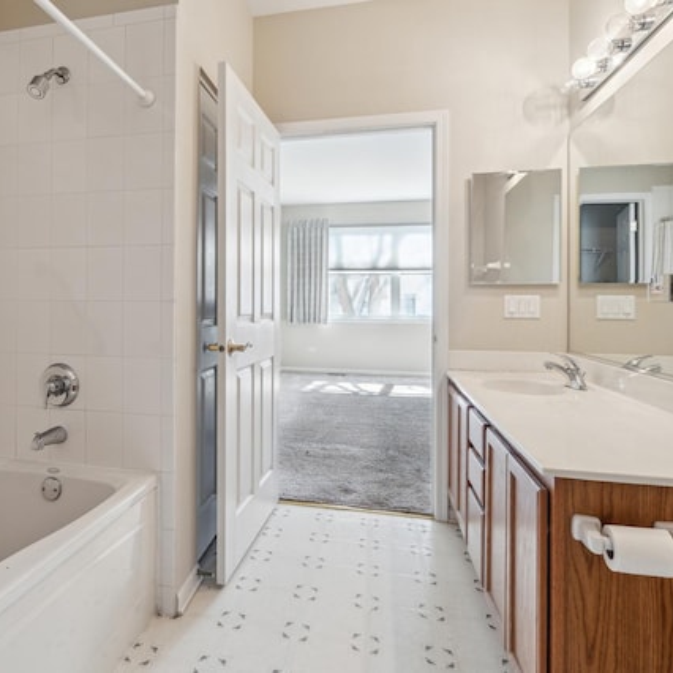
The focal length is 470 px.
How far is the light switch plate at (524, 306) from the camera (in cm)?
231.2
